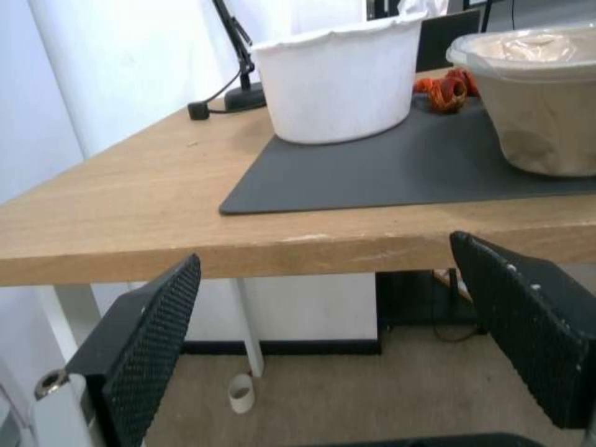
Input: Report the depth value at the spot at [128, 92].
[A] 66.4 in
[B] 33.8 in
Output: [B]
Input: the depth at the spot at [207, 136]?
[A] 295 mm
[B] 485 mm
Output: [B]
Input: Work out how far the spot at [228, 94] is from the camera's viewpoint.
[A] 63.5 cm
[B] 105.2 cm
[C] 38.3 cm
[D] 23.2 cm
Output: [A]
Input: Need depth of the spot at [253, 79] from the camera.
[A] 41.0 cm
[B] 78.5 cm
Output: [B]
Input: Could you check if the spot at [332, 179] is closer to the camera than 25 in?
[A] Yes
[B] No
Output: [A]
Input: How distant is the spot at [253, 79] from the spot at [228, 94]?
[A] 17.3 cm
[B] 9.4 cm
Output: [A]
